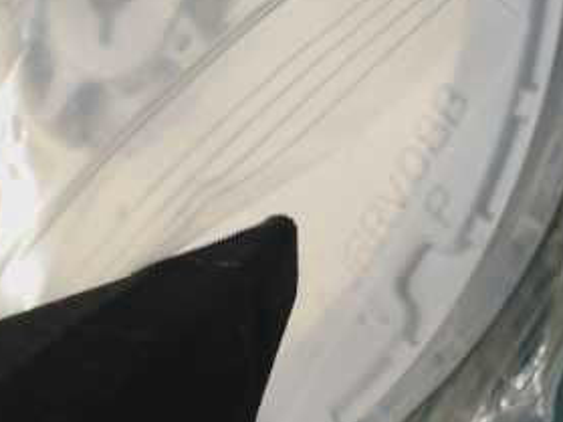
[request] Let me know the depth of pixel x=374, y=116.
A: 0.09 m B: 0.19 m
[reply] B: 0.19 m
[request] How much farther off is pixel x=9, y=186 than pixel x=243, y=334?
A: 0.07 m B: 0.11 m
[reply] B: 0.11 m
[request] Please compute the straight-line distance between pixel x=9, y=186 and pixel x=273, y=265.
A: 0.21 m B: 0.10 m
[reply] B: 0.10 m
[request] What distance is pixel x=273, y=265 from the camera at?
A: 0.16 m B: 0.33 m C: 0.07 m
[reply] A: 0.16 m
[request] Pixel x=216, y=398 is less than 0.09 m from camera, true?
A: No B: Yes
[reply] A: No
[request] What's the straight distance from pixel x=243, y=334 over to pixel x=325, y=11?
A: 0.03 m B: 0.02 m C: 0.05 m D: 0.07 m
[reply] D: 0.07 m
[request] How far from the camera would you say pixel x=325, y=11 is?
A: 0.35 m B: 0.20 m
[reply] B: 0.20 m
